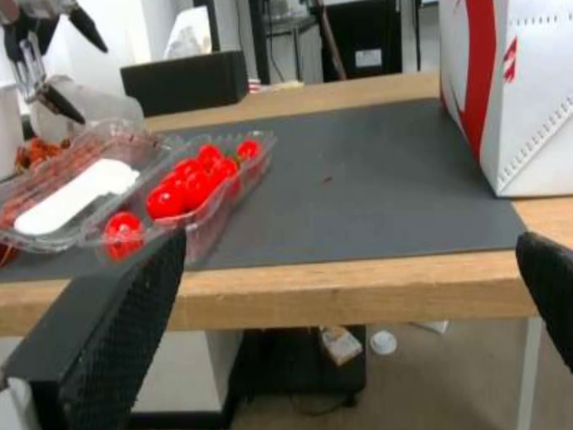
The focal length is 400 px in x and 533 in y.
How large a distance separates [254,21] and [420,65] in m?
1.550

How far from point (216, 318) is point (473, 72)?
251 mm

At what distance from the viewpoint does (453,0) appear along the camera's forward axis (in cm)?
36.7

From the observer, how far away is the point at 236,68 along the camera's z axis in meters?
0.824

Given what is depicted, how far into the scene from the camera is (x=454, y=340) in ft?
4.424

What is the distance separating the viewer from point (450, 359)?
1.285 m

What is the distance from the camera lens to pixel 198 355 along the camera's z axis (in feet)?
3.837

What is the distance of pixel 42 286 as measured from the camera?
0.318 m

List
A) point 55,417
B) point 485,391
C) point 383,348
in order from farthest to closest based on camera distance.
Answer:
point 383,348 > point 485,391 > point 55,417

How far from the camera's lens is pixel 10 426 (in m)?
0.067

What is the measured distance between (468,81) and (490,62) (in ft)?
0.165

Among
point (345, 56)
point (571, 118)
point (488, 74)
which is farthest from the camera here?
point (345, 56)

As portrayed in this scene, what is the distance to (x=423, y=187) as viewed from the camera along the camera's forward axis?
33.5 centimetres

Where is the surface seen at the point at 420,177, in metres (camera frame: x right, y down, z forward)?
(0.120, -0.025, 0.353)

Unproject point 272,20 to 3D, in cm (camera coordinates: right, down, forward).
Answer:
(-6.1, -68.8, 191.0)

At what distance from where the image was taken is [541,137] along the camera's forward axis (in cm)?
27.0

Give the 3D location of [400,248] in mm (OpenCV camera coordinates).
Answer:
(76, 17, 262)

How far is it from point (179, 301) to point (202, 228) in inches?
1.79

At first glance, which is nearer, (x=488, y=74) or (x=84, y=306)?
(x=84, y=306)

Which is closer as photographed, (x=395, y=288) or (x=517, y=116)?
(x=395, y=288)

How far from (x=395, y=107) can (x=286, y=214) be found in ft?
1.041

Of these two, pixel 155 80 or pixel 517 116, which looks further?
pixel 155 80

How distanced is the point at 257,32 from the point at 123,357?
150.1cm
